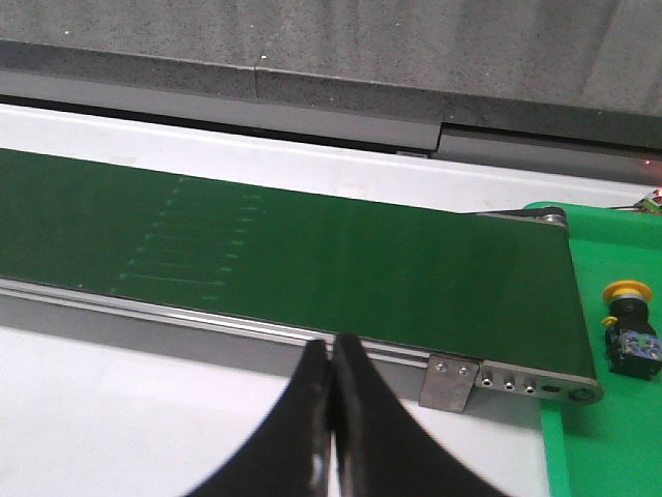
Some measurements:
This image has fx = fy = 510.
Query: What is the distance between the camera and point [256, 269]?
a: 1871 millimetres
b: 1117 millimetres
c: 398 millimetres
d: 667 millimetres
Result: c
Query: What distance is there between point [156, 79] and point [338, 259]?
a: 358 millimetres
b: 745 millimetres
Result: a
Query: does point [418, 265] sit further than 650 millimetres away from the lens
a: No
b: Yes
Result: a
Query: What is the Euclidean distance between point [167, 137] and point [294, 310]?
a: 369 millimetres
b: 212 millimetres
Result: a
